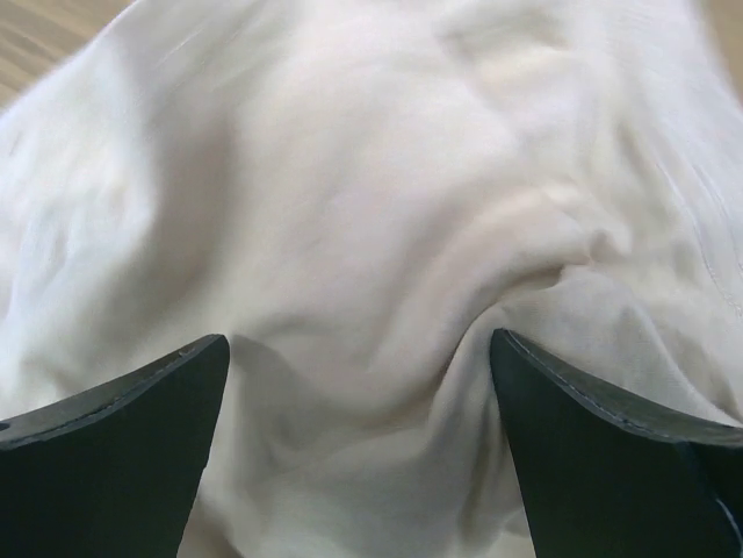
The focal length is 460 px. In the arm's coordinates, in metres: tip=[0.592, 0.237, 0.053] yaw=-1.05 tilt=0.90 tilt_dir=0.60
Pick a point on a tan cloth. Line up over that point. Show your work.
Tan cloth: pixel (352, 186)
Where the gripper would land: (357, 341)
Gap right in the image ~ -0.002 m
Gap up in the image ~ 0.051 m
Image right, in the arm's axes = (cos(yaw), sin(yaw)) = (cos(-1.05), sin(-1.05)) = (0.498, -0.867)
Image up, in the arm's axes = (-sin(yaw), cos(yaw)) = (0.867, 0.498)
Move = gap right * image right + gap up * image up = -0.002 * (0.498, -0.867) + 0.051 * (0.867, 0.498) = (0.043, 0.027) m
Target = tip + move = (0.592, 0.237) + (0.043, 0.027) = (0.635, 0.264) m
Length of the move = sqrt(0.043**2 + 0.027**2) = 0.051 m
Lined up before the move (within 0.02 m)? 0.051 >= 0.02, so no
